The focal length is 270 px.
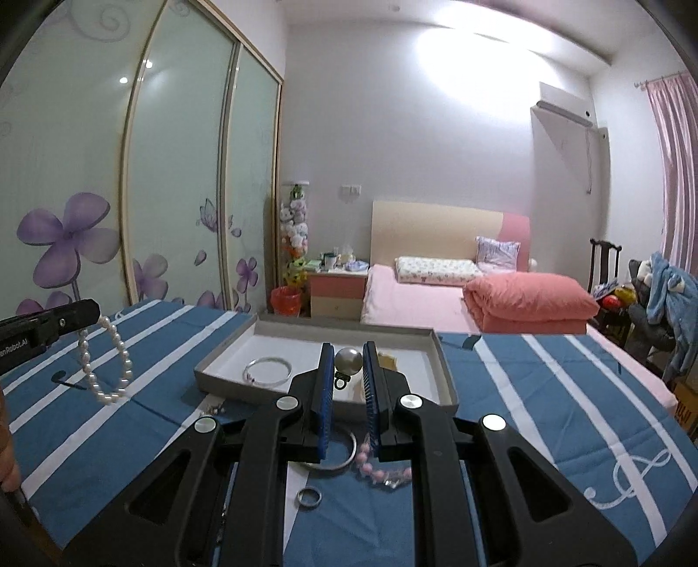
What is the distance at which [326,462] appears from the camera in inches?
8.69

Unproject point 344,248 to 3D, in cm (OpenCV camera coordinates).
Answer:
(-4.2, -30.2, 236.5)

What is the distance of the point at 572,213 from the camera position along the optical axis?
1.977 meters

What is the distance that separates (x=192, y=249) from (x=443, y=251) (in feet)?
6.230

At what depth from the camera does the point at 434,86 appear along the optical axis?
1895mm

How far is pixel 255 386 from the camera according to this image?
28.0 cm

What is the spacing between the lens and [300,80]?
2.020m

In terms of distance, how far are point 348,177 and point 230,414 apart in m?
2.230

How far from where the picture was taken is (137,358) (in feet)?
1.125

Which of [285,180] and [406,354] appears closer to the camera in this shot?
[406,354]

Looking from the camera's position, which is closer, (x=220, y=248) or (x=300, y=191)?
(x=220, y=248)

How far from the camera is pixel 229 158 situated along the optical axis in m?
1.510

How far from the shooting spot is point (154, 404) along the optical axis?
0.255 metres

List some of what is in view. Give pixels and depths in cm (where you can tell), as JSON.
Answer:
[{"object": "grey tray", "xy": [227, 353], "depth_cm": 38.0}, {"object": "pink quilt", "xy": [528, 305], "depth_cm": 104.6}, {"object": "pearl earring", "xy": [348, 361], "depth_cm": 12.3}, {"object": "pink bead bracelet", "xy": [375, 474]}, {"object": "ring", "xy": [309, 497]}, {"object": "silver bangle", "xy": [268, 368]}]

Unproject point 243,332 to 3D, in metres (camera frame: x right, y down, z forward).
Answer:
(-0.182, 0.085, 0.436)

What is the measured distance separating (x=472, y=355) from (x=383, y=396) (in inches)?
16.13

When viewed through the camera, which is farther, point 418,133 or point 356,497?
point 418,133

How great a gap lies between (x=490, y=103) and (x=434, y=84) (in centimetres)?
56.7
